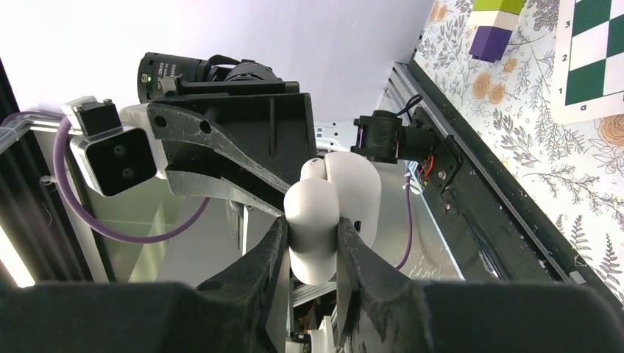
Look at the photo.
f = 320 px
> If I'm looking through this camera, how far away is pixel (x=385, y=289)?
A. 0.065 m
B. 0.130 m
A
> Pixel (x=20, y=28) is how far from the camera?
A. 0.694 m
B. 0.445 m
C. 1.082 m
A
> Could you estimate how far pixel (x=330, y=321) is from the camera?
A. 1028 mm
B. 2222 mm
A
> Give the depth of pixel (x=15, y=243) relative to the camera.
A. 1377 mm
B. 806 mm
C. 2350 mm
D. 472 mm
C
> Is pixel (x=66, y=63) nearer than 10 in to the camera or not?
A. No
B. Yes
A
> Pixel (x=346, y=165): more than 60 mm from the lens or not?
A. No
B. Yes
B
